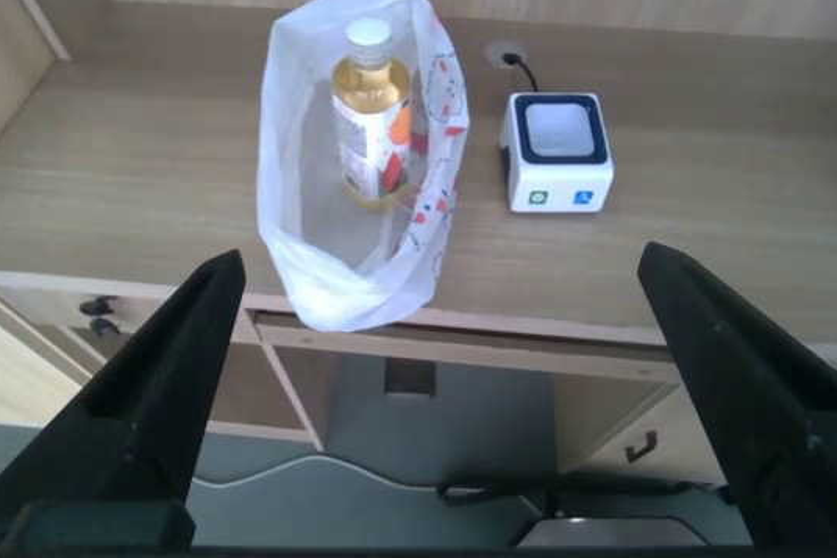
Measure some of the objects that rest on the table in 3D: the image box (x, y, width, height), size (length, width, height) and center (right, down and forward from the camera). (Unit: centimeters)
1. white scanner box: [500, 92, 114, 121], [10.5, 9.4, 6.5], [13.1, -11.9, 53.1] cm

